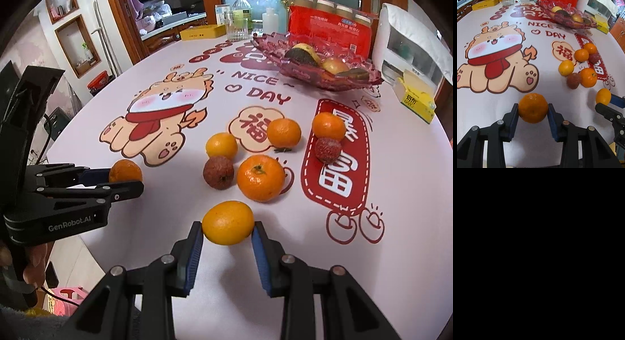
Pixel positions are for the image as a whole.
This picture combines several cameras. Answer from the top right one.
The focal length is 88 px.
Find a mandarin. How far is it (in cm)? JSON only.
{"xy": [533, 108], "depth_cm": 10.1}
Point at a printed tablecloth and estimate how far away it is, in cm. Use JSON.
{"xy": [461, 108], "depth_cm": 13.1}
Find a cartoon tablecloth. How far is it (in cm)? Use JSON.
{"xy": [495, 55], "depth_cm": 18.8}
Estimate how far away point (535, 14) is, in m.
0.305
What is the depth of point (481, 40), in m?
0.208
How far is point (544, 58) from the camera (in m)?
0.197
